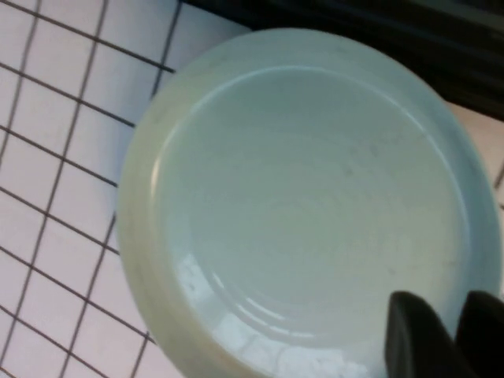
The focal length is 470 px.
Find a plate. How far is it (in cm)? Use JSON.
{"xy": [306, 189], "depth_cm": 28.4}
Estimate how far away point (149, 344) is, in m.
0.339
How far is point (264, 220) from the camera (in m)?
0.292
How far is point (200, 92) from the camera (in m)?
0.288
